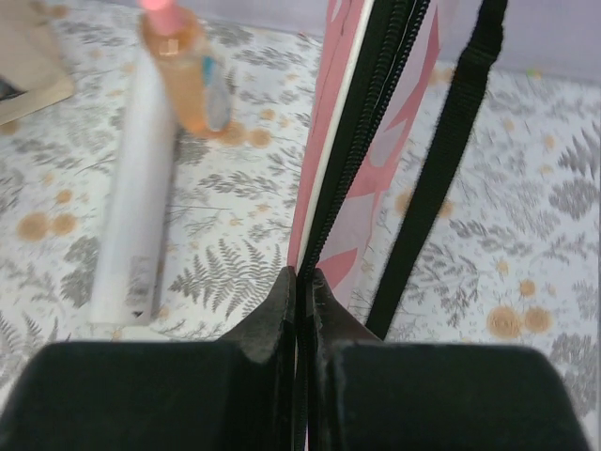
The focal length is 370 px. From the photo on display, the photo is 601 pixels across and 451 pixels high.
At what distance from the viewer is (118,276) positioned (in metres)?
0.401

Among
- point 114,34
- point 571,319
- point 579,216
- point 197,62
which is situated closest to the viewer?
point 197,62

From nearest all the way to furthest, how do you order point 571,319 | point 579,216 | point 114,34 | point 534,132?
point 571,319
point 579,216
point 534,132
point 114,34

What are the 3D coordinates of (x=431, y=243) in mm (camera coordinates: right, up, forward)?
(162, -18, 468)

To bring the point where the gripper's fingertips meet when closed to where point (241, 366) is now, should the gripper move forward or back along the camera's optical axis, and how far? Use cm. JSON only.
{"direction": "back", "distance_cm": 11.3}

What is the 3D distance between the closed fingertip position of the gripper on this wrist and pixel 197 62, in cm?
31.7

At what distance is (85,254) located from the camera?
0.469m

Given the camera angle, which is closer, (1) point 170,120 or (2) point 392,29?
(2) point 392,29

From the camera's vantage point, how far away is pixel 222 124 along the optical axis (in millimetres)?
493

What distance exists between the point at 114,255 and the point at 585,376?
560mm

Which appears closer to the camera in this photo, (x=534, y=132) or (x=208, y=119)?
(x=208, y=119)

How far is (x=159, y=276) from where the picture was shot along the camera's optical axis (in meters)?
0.461

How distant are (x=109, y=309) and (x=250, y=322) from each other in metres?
0.363

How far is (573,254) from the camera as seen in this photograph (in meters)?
0.464

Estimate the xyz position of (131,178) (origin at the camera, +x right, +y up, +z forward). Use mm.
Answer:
(-202, 59, 430)

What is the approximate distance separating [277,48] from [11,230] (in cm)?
44.4

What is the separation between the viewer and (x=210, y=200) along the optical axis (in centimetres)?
48.6

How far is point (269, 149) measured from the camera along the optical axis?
0.504m

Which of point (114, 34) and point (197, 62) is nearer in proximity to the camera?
point (197, 62)

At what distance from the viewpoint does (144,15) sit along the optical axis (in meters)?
0.341

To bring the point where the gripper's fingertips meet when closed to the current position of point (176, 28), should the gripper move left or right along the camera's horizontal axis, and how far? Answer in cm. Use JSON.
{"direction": "left", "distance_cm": 11.8}

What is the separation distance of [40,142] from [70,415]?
610 millimetres

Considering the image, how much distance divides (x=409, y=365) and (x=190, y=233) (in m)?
0.470

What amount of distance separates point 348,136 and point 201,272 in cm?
38.7

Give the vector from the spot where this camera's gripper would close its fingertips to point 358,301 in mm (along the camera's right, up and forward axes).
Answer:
(68, -68, 303)

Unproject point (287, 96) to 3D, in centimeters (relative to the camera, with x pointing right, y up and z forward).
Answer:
(-2.3, 19.0, 52.5)

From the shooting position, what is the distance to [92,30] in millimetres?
557
